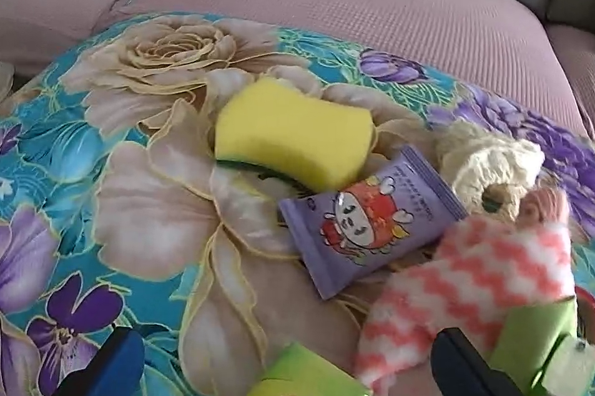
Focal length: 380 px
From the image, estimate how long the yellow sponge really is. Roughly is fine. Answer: around 0.10m
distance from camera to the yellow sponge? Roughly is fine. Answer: I'd say 0.23m.
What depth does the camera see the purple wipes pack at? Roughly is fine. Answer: Its depth is about 0.21m.
